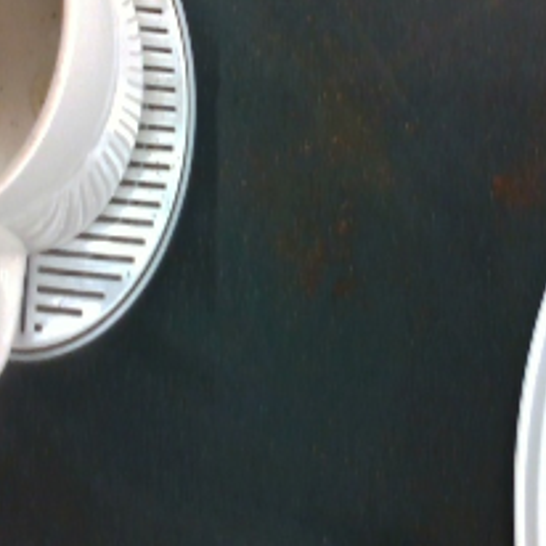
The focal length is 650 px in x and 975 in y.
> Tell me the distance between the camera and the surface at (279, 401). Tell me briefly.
I'd estimate 12.3 in.
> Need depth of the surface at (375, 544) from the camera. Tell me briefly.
Its depth is about 12.2 in.
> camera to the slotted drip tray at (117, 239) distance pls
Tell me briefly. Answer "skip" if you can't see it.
Around 11.4 in.
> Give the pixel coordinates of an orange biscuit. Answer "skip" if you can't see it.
skip
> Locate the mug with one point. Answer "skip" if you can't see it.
(25, 94)
